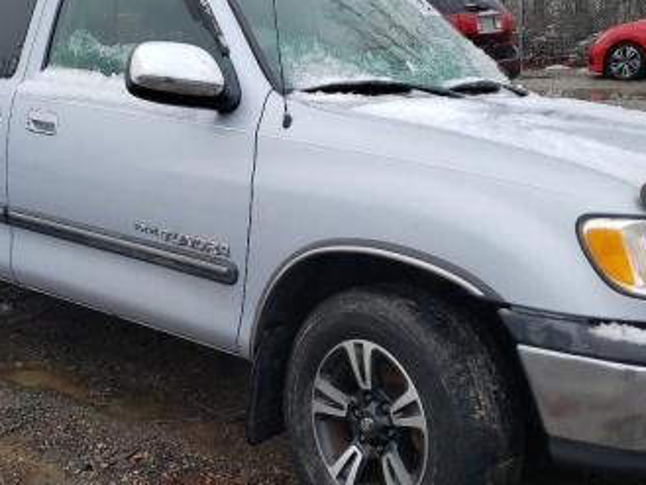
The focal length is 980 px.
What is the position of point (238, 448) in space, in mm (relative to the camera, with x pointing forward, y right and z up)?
(3751, -327, -797)

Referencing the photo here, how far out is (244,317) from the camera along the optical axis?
3141 mm

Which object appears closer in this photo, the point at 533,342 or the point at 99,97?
the point at 533,342

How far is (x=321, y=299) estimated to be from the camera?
314cm

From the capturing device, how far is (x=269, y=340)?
311 centimetres

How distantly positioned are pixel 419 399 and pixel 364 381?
0.22 metres

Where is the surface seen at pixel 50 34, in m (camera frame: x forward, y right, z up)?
(3.78, -1.06, 0.81)

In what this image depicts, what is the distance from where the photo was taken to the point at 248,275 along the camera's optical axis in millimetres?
3080

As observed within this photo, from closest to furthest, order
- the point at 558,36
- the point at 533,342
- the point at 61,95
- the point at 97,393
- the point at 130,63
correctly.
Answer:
the point at 533,342, the point at 130,63, the point at 61,95, the point at 97,393, the point at 558,36

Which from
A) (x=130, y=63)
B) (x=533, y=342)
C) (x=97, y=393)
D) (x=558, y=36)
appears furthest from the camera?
(x=558, y=36)

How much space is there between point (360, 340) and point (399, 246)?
33 centimetres

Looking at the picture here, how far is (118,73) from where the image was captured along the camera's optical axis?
3.52 meters

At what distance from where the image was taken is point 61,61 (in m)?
3.72

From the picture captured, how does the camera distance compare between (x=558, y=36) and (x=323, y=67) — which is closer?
(x=323, y=67)

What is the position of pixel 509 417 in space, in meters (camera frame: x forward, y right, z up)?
(2.65, 0.50, -0.47)

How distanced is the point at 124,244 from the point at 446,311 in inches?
49.4

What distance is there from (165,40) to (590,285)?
179 cm

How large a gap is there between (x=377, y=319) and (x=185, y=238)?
0.80 metres

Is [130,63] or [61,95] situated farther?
[61,95]

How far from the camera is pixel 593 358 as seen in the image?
2425 millimetres

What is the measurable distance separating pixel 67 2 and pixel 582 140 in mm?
2062

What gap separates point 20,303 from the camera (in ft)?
18.9

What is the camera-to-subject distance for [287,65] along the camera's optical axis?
3.21 metres
